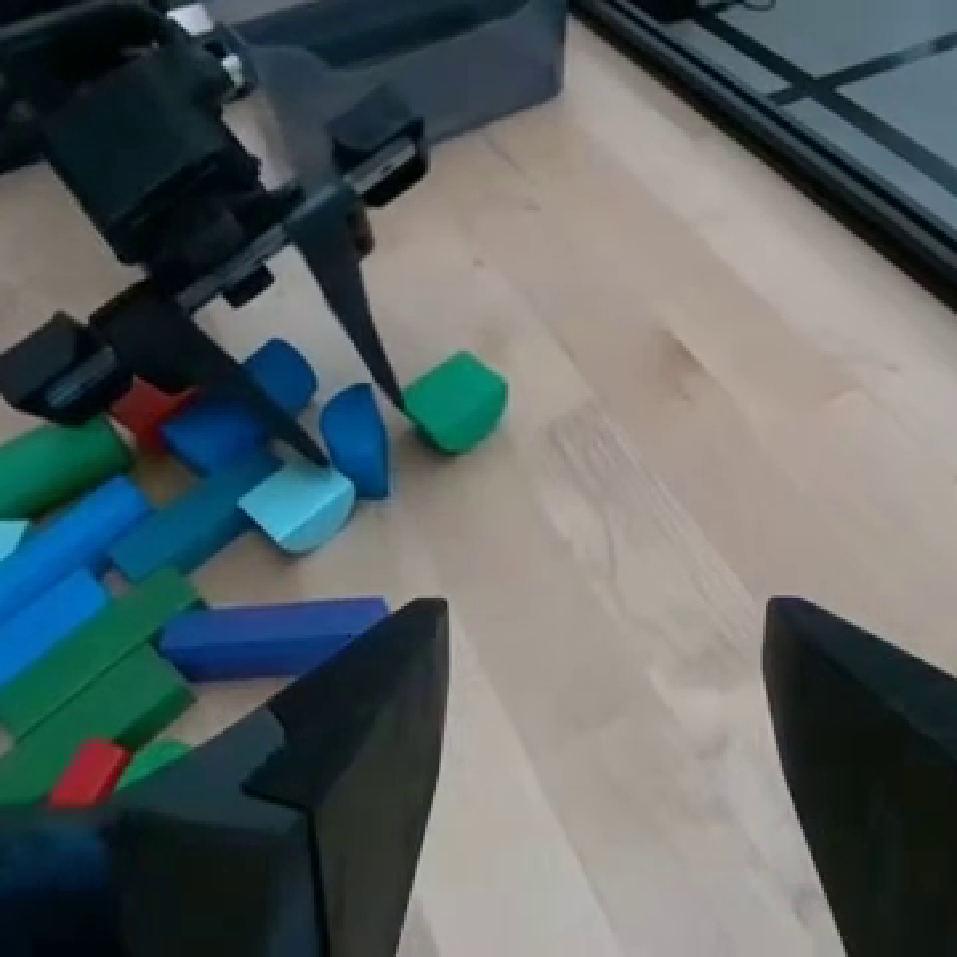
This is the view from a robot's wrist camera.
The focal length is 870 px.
Would swinging the camera right bring the small blue block at pixel [264, 639] closer to the middle of the image? Answer: no
For the light blue block at pixel [299, 503] to come early in a sideways sweep across the picture, which side should the sweep start on, right or left? Answer: left
